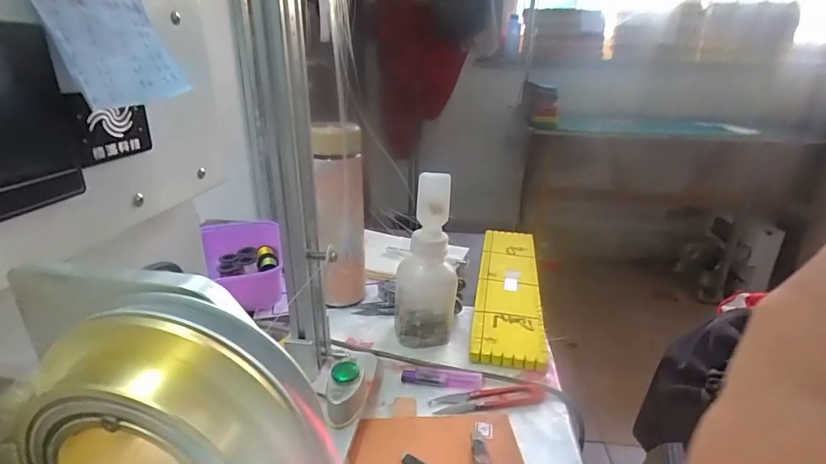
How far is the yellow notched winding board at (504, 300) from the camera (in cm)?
59.2
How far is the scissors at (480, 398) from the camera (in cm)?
40.8
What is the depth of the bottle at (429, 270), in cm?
46.1
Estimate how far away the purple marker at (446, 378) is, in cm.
42.6
